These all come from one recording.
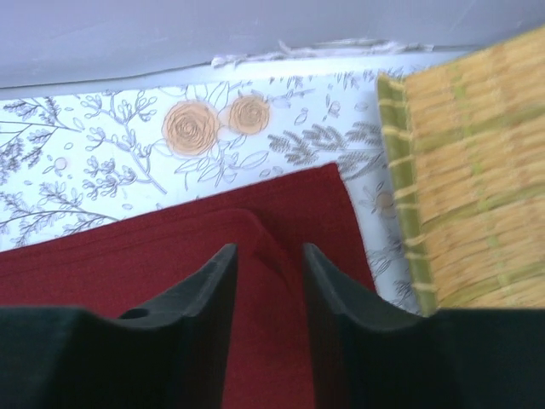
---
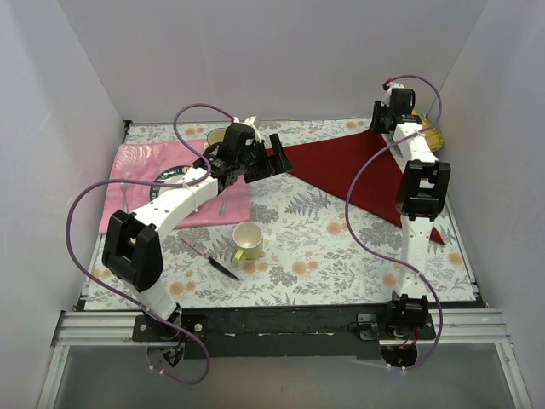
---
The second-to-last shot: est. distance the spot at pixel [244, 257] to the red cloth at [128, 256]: 0.080 metres.
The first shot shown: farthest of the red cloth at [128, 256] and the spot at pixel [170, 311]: The red cloth at [128, 256].
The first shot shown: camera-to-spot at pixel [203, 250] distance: 0.219 metres.
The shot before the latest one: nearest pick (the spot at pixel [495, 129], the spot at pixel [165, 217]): The spot at pixel [495, 129].
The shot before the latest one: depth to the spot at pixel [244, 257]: 0.216 metres.
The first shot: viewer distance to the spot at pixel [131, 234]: 0.225 metres.
